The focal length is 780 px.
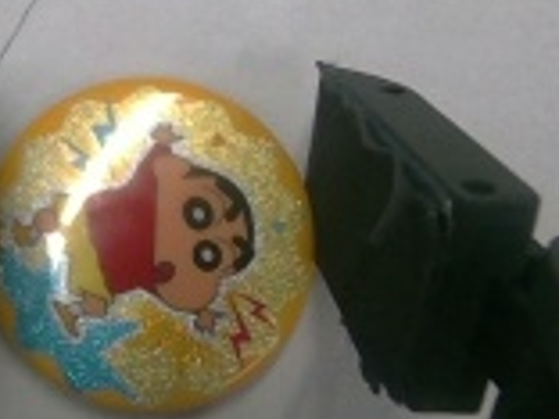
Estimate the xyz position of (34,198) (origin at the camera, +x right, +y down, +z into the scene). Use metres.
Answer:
(-0.029, -0.001, 0.089)

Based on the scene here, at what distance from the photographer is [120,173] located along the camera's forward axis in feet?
0.298

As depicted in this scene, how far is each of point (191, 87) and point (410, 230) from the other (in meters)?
0.032

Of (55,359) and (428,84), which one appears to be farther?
(428,84)

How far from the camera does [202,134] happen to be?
0.094m

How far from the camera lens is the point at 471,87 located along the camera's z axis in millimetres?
120

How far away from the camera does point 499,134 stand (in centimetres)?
12.0

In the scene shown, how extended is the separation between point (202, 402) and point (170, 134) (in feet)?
0.109

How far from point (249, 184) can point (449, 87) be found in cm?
3.9

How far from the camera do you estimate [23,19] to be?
0.106 meters

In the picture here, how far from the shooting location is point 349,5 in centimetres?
11.7

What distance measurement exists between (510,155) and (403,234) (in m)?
0.043

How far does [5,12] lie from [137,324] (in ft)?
0.163

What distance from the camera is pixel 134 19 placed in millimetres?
109

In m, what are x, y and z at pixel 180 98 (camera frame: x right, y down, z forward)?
(-0.012, -0.014, 0.095)

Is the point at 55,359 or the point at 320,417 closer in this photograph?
the point at 55,359

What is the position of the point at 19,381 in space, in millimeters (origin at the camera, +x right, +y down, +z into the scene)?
(-34, 23, 99)

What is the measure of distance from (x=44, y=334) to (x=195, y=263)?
0.064ft

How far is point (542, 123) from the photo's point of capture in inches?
4.78

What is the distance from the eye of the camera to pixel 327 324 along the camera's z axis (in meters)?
0.109
